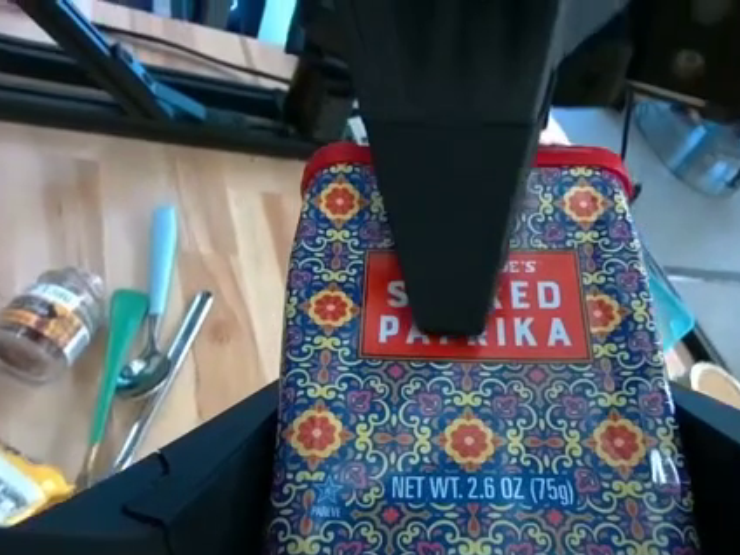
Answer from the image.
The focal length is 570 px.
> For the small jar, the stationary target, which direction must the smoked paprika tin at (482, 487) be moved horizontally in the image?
Left.
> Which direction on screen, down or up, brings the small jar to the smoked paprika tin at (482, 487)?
Down.
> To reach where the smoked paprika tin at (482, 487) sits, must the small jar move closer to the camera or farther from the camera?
Closer.
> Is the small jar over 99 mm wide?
No.
